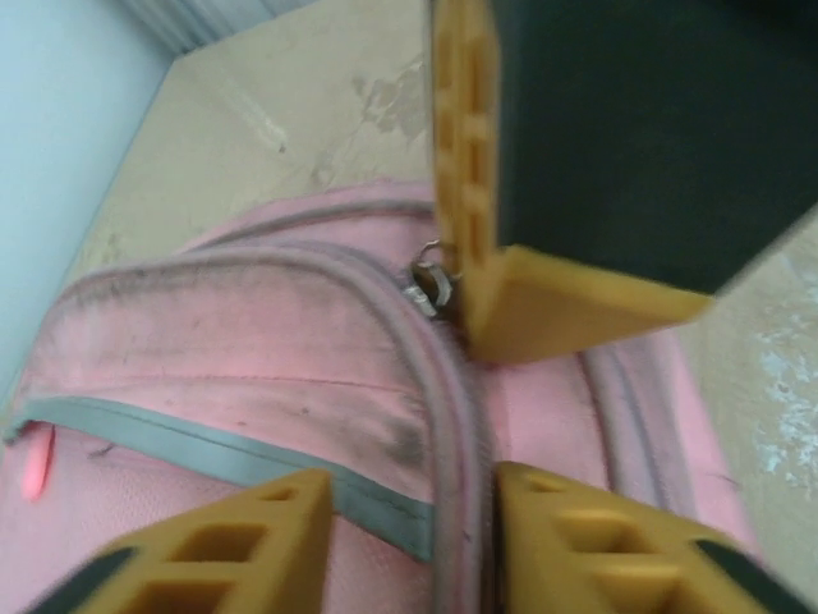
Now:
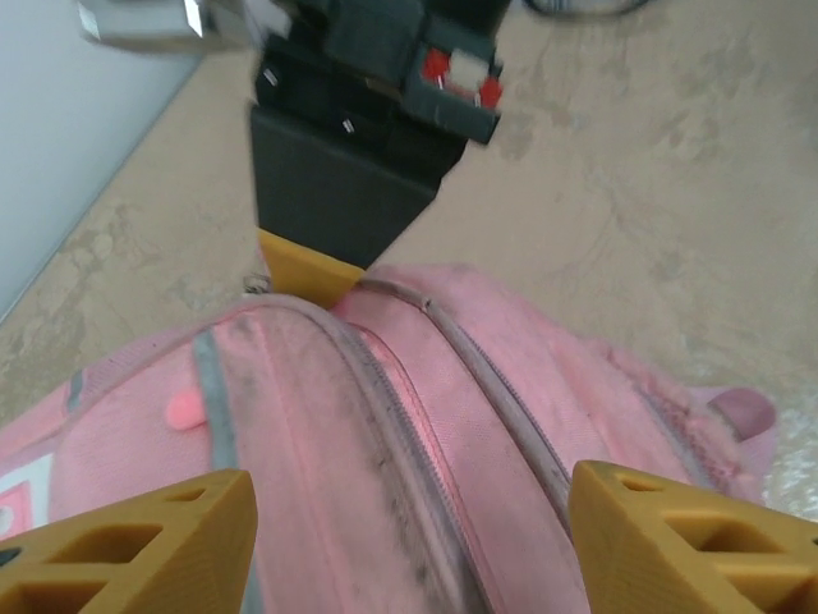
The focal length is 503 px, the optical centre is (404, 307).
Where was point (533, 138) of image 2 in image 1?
hidden
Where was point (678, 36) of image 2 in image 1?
out of view
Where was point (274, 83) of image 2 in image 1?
moved
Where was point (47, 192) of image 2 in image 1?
[44, 237]
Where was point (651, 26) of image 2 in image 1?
out of view
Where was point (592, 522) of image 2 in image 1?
on the gripper
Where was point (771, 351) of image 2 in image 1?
out of view
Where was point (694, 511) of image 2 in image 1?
on the gripper
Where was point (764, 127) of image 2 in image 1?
out of view
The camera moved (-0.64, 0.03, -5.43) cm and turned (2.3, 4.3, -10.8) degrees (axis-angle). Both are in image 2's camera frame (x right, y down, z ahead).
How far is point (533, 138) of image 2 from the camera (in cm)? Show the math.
Same point in image 1: hidden, so can't triangulate
Estimated depth ≈ 41.4 cm
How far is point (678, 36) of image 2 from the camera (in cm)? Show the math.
Same point in image 1: out of view, so can't triangulate
Estimated depth ≈ 43.2 cm
